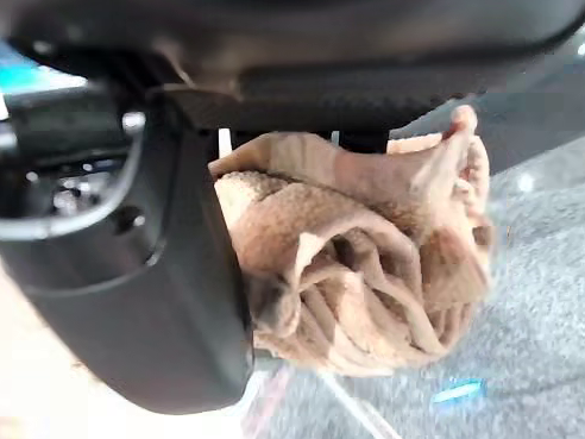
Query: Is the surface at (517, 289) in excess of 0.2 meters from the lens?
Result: Yep
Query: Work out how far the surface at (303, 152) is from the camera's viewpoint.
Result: Depth: 0.099 meters.
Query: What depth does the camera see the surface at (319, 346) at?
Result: Roughly 0.106 meters from the viewpoint.
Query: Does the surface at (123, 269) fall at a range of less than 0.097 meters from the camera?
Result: Yep
